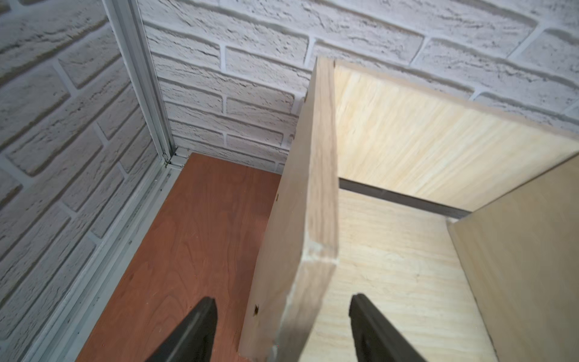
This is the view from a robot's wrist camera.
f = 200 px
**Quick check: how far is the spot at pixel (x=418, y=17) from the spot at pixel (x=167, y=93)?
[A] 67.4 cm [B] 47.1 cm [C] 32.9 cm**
B

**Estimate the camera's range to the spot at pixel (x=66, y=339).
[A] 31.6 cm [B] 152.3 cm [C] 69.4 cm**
A

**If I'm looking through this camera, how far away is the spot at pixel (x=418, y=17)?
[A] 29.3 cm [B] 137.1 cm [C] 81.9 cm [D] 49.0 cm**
A

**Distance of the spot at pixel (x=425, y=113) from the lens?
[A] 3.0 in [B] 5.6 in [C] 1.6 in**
B

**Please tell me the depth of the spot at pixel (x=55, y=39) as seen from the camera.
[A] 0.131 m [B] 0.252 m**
B

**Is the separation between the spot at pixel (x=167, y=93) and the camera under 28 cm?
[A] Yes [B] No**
B

